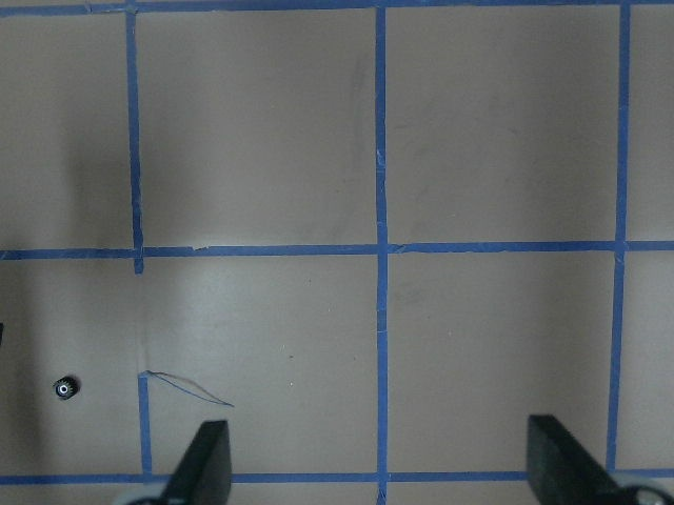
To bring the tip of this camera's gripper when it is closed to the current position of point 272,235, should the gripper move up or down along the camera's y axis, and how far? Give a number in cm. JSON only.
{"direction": "up", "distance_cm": 7.4}

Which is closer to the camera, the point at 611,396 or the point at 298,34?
the point at 298,34

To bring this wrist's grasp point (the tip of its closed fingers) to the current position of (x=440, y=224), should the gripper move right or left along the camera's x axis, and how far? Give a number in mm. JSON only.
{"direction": "right", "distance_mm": 87}

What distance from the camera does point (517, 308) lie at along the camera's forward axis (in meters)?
0.497

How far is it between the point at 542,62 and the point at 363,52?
17.6 centimetres

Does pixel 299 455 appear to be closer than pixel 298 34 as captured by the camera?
No

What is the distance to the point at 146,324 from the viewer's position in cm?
49.8

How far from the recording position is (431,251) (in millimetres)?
492

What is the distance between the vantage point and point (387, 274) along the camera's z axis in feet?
1.622

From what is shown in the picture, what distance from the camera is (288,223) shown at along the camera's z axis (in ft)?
1.607

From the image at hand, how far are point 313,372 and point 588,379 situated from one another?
11.22 inches

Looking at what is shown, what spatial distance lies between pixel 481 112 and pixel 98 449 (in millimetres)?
525

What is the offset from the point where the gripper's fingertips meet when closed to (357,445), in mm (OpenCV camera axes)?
(4, 146, 350)

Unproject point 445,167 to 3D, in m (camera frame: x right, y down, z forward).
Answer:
(0.102, -0.081, 0.485)

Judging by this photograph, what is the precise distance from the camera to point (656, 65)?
0.477 m

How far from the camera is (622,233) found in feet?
1.610

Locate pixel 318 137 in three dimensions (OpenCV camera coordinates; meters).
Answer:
(-0.025, -0.111, 0.483)

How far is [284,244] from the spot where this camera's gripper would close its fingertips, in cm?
34.6

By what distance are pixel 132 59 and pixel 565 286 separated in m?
0.488

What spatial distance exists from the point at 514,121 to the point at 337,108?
0.576ft

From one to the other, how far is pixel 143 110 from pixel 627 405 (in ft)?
1.896

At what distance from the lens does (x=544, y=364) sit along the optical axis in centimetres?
50.2

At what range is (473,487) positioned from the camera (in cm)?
51.3

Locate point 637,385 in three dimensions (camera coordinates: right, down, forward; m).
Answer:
(0.306, 0.142, 0.504)
